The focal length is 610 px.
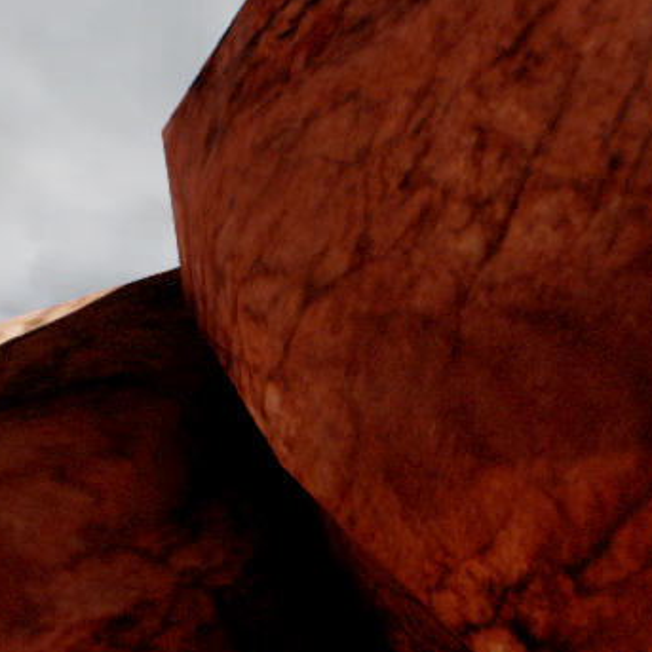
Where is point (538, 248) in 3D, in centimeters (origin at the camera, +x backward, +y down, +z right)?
(-397, -51, 143)

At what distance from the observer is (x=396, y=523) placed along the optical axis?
464 cm

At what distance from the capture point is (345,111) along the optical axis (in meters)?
5.67

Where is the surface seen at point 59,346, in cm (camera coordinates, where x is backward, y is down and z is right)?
(-795, 32, -306)

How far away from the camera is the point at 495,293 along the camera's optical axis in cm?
417

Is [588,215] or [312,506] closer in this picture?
[588,215]

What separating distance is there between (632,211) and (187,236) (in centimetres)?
547

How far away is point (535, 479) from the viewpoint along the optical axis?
376 cm

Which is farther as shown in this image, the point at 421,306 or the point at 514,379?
the point at 421,306

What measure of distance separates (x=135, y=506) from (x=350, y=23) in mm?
5107

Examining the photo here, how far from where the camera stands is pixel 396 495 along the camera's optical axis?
4612 mm

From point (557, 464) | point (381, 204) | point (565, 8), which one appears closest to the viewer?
point (557, 464)

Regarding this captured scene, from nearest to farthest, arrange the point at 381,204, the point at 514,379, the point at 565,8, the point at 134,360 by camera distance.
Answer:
the point at 514,379 < the point at 565,8 < the point at 381,204 < the point at 134,360

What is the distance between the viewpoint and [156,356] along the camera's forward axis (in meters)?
7.68

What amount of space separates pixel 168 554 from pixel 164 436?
1.27 m

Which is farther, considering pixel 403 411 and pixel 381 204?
pixel 381 204

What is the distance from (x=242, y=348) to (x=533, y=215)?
319 centimetres

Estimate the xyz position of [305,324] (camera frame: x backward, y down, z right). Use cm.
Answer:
(-541, 1, -14)

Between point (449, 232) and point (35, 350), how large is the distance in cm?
548

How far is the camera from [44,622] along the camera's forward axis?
5577 millimetres

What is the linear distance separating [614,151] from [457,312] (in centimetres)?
148

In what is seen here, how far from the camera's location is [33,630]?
555 cm

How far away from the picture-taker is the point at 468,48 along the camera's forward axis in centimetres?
503
